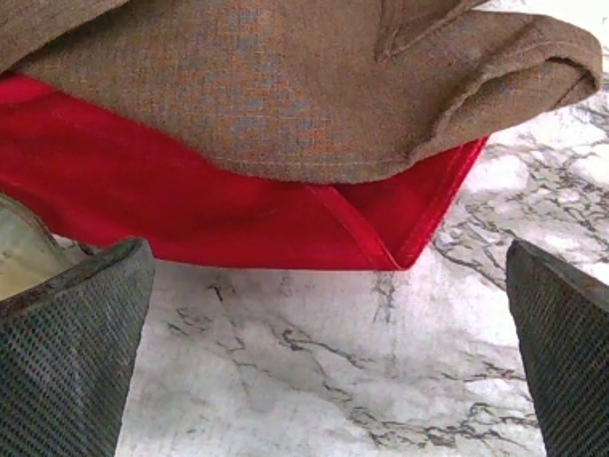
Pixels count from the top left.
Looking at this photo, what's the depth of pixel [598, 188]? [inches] 10.4 in.
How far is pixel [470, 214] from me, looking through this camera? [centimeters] 25.6 cm.
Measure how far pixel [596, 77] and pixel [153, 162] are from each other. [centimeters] 18.4 cm.
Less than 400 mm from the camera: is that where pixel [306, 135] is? Yes.
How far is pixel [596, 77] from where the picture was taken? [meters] 0.252 m.
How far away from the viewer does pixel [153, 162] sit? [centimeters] 23.8 cm.
